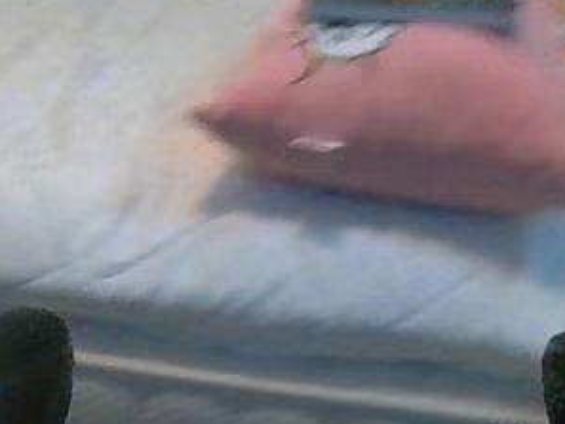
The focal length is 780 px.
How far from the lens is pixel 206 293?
497mm

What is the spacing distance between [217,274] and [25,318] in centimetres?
40.9

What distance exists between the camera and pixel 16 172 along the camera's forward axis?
0.57 m

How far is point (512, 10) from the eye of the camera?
0.53 meters

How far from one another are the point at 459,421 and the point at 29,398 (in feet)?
1.46

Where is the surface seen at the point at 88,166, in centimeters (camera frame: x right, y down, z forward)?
(-14.6, -3.3, 58.2)

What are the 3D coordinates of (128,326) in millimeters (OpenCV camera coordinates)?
(-102, 76, 504)

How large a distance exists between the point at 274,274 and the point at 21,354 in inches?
16.58

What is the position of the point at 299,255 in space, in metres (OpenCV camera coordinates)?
(0.011, 0.030, 0.514)

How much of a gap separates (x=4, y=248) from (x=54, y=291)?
0.158 feet

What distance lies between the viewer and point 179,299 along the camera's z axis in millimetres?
497

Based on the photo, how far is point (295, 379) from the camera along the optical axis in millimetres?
500

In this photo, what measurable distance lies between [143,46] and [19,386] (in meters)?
0.81

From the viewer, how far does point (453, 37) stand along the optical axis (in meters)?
0.51

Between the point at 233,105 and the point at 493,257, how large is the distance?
19.8cm

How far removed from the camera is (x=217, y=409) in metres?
0.51

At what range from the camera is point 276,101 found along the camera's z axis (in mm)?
499

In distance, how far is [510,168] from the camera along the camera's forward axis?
486 mm
